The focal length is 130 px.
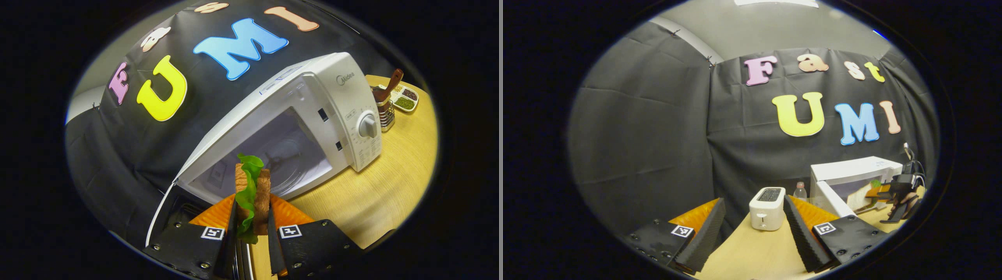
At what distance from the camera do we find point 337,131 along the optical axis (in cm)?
15.3

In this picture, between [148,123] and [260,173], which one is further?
[148,123]

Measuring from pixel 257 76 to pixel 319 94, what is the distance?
38.3 centimetres

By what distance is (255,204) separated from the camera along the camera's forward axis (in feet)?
0.360

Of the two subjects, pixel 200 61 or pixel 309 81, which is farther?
pixel 200 61

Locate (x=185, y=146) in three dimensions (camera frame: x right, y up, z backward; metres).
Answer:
(-0.316, -0.026, -0.551)

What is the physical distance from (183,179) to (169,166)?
0.521 metres

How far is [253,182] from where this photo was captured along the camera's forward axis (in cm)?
11.9

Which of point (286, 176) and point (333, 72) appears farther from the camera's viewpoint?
point (286, 176)

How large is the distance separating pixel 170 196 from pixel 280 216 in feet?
0.677

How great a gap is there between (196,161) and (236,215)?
0.125 m

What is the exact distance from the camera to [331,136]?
0.166m

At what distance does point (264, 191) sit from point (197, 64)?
56.7cm

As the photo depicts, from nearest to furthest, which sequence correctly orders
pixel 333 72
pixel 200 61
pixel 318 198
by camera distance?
pixel 333 72 → pixel 318 198 → pixel 200 61

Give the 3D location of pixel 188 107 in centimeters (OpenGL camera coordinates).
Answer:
(-27.3, 17.1, -47.4)

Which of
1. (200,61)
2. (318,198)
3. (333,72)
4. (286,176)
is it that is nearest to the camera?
(333,72)

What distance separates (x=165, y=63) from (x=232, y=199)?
676 millimetres

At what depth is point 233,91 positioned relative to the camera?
45.4 cm

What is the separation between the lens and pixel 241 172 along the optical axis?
0.427 feet

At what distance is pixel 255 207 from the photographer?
0.108 meters

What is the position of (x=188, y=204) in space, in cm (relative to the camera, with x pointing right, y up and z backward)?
(-12.7, -14.2, -20.2)

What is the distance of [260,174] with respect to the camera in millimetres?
134

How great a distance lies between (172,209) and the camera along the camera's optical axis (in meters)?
0.165
